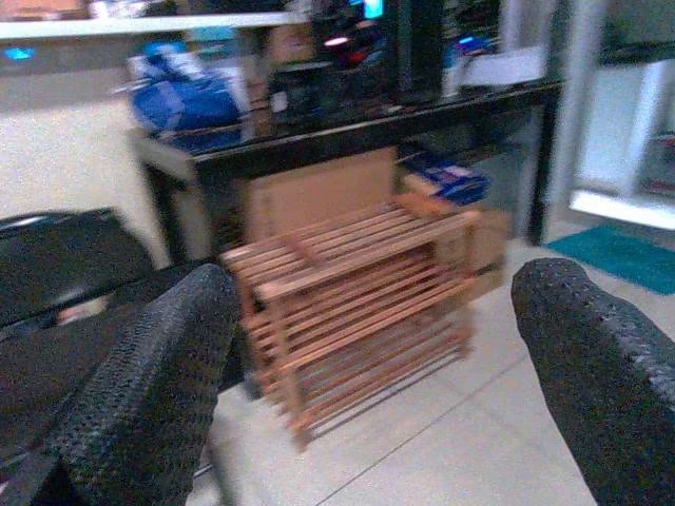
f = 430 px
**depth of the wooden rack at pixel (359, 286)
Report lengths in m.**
Roughly 1.118 m

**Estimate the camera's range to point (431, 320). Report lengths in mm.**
Roughly 1284 mm

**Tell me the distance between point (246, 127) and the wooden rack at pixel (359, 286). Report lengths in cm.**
Roughly 50.5 cm

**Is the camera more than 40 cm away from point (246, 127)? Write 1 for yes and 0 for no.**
1

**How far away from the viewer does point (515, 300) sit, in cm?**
Roughly 9.5 cm

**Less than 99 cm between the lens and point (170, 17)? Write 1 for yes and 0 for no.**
0

